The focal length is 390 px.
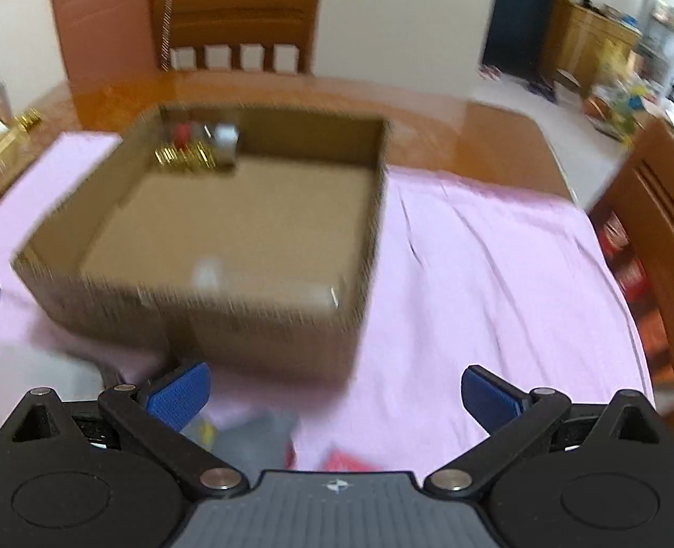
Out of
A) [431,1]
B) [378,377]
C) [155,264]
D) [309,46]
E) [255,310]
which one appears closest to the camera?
[255,310]

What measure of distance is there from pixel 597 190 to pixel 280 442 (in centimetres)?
226.1

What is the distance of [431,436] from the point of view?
22.9 centimetres

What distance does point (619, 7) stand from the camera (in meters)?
2.230

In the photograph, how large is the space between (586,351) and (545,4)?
12.948 ft

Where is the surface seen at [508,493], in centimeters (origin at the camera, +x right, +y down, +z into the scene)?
(2.9, 3.7, 5.4)

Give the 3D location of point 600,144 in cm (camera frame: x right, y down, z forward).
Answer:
(188.1, -93.0, 222.0)

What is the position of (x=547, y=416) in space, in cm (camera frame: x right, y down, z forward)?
(5.1, 3.4, 8.0)

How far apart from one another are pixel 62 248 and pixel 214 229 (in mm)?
133

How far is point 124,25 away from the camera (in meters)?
1.476

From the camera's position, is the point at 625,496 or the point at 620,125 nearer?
the point at 625,496

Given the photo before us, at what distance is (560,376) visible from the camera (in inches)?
10.04

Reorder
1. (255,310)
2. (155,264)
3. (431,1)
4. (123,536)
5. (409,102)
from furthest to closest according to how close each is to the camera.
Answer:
(431,1)
(409,102)
(155,264)
(255,310)
(123,536)

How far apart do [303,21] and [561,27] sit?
3.222 meters

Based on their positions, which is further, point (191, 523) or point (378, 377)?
point (378, 377)

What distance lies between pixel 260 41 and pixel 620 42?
346.6cm

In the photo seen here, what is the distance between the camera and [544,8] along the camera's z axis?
2.676 m

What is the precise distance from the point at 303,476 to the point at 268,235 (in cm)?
27.0

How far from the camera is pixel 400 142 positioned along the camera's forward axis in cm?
45.6

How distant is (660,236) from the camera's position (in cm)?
35.6

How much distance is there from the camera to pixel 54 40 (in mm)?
1023

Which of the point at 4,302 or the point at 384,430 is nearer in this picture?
the point at 384,430

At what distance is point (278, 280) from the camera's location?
0.285 metres
